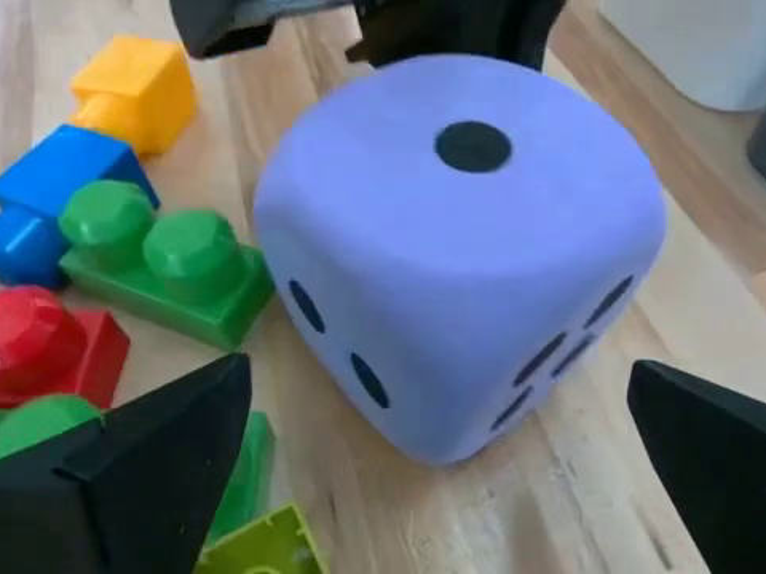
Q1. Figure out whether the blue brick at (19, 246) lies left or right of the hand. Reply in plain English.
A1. Horizontally, the blue brick at (19, 246) is offset from the gripper to the left.

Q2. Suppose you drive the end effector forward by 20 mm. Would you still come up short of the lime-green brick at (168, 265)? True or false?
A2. True.

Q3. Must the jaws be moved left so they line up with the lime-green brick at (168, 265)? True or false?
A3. True.

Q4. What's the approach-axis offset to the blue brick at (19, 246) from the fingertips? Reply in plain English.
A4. Counting only the direction the gripper points, the blue brick at (19, 246) is ahead of the jaw tips by 6.2 cm.

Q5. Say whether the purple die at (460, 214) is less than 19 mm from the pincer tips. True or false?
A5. False.

